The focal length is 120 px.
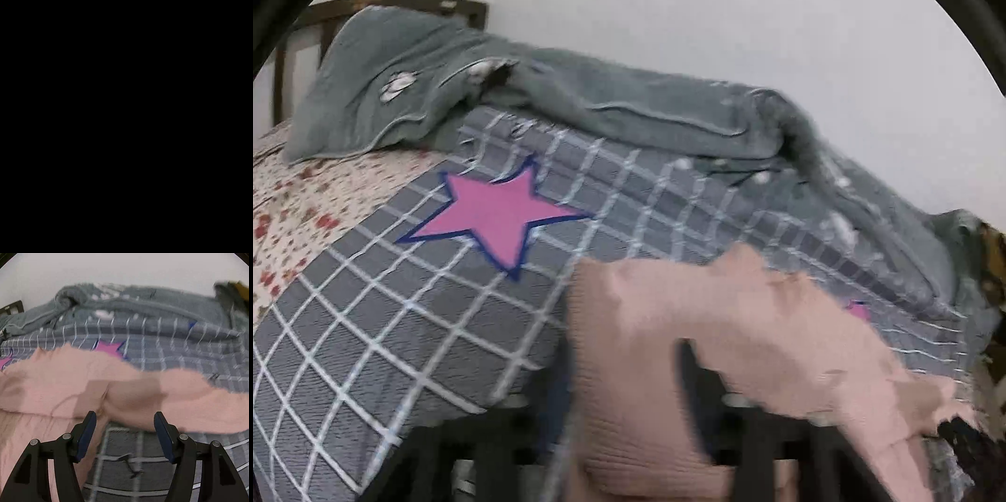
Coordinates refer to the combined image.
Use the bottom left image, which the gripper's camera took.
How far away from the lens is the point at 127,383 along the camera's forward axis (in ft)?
0.638

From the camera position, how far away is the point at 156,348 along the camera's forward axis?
0.928 feet

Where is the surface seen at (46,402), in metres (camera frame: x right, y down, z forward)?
(-0.130, 0.040, 0.163)

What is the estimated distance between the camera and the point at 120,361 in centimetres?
24.7

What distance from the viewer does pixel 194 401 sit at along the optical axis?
0.474 feet

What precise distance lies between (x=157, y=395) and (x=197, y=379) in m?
0.063

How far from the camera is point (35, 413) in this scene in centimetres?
14.5

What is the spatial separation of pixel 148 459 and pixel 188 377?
116mm

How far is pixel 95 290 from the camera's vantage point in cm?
38.1

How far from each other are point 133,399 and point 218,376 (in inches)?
8.17

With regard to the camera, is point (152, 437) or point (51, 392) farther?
point (51, 392)

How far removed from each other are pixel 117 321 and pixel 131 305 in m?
0.074

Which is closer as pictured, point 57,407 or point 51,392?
point 57,407

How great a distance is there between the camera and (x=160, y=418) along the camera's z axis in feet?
0.298

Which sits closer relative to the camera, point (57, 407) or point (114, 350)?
point (57, 407)

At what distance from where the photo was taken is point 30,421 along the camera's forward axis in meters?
0.132

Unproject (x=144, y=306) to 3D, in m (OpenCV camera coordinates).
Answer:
(0.059, -0.213, 0.305)
